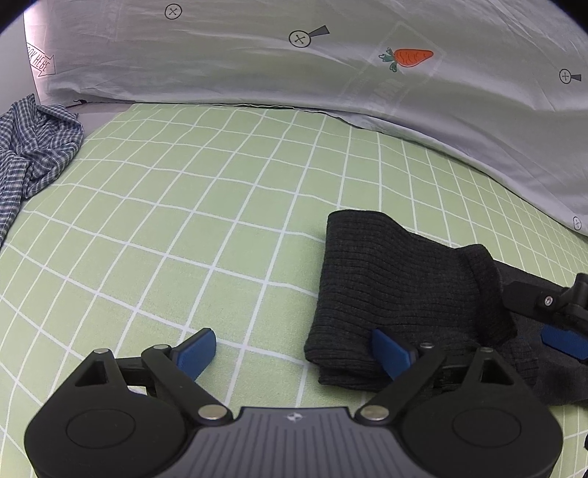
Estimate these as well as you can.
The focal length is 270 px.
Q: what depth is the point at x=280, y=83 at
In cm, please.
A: Maybe 31.8 cm.
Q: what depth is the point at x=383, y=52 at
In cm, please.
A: Maybe 25.9 cm.
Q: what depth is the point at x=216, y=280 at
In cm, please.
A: Maybe 17.9 cm.
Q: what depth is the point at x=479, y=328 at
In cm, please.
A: Maybe 15.8 cm.
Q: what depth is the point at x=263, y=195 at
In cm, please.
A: Maybe 23.3 cm.
